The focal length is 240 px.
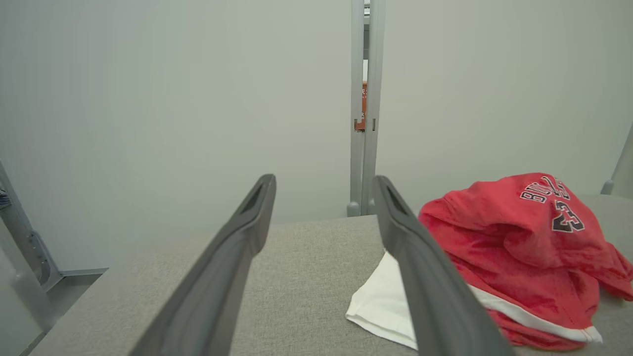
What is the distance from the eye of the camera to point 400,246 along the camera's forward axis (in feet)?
0.254

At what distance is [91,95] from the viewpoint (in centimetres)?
57.1

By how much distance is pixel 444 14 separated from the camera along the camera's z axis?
1.956 feet

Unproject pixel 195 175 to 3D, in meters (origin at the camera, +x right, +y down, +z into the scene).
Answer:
(-0.336, 0.017, 0.670)

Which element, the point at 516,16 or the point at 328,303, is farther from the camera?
the point at 516,16

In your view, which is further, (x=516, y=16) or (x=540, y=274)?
(x=516, y=16)

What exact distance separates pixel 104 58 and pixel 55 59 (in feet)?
0.385

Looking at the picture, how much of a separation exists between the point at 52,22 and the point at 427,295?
2.813 feet

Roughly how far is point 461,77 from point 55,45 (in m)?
1.017

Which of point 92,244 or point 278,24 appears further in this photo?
point 92,244

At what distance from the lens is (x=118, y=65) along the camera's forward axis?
557 millimetres

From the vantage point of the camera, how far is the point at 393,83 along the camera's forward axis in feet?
2.107

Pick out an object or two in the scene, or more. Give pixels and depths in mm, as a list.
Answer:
- garment (519,247): 218 mm

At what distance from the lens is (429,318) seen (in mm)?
56

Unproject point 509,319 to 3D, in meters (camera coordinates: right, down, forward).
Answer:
(0.182, 0.142, 0.218)

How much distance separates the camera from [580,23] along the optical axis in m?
0.630

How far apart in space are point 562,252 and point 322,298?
0.811 ft

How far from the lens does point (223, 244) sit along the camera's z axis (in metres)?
0.070
